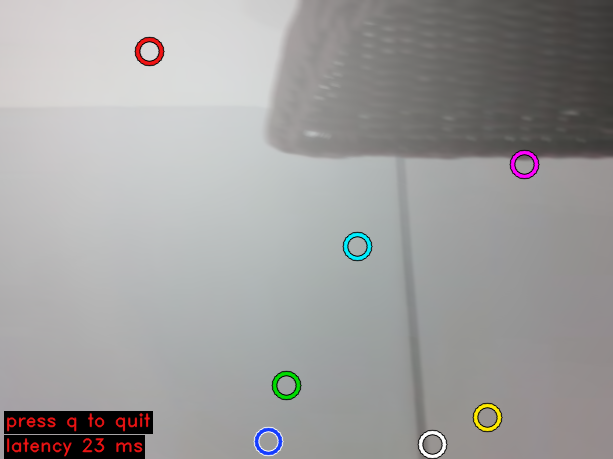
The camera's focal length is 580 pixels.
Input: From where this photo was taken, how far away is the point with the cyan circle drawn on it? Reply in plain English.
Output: Around 50.6 centimeters.
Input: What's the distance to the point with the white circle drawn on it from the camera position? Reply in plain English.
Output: Around 45.5 centimeters.
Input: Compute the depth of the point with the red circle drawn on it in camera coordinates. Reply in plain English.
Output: Somewhere near 46.5 centimeters.
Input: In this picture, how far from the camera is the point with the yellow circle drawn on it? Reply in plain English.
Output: It's about 45.9 centimeters away.
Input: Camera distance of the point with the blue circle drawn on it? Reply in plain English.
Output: About 44.7 centimeters from the camera.
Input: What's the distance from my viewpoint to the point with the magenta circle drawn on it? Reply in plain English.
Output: 54.2 centimeters, roughly.
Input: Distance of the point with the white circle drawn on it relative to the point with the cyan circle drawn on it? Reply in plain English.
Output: Roughly 16.9 centimeters.
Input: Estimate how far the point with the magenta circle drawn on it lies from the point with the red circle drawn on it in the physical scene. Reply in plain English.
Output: They're about 34.6 centimeters apart.
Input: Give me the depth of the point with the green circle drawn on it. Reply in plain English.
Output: Looks like 46.0 centimeters.
